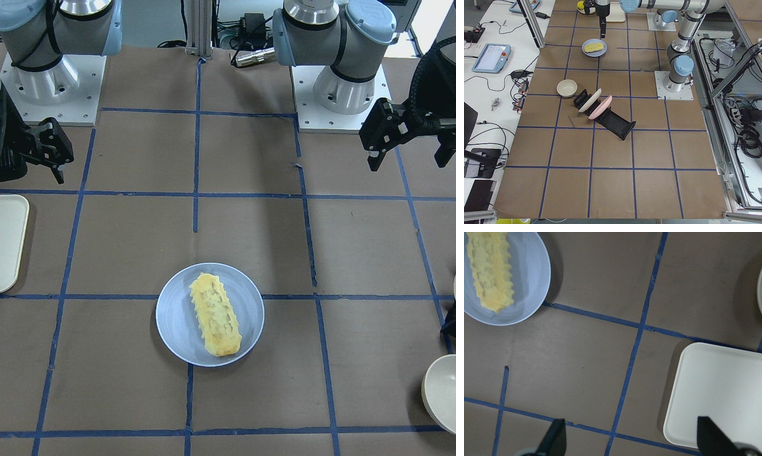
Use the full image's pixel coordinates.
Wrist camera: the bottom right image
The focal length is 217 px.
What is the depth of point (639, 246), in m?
0.397
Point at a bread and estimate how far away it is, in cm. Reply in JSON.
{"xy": [489, 269], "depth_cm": 36.3}
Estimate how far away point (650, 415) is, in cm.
45.4
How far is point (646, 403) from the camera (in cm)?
45.0
